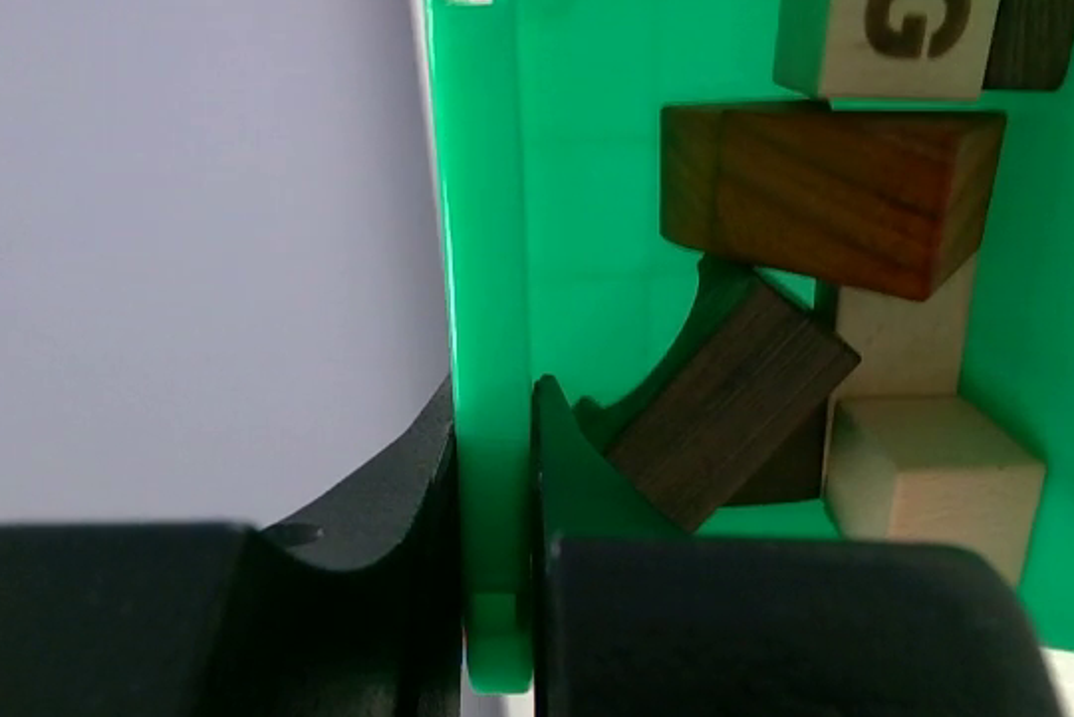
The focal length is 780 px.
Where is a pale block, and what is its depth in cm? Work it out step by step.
Location: (890, 0)
Endpoints: (782, 6), (998, 10)
Span in pixels = √((998 - 782)² + (10 - 6)²) = 216 px
True span ≈ 4.1 cm
Distance = focal length × true span / span in pixels = 780 × 4.1 / 216 = 14.8 cm
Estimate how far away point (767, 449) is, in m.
0.17
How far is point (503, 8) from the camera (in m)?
0.08
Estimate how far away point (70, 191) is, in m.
0.45
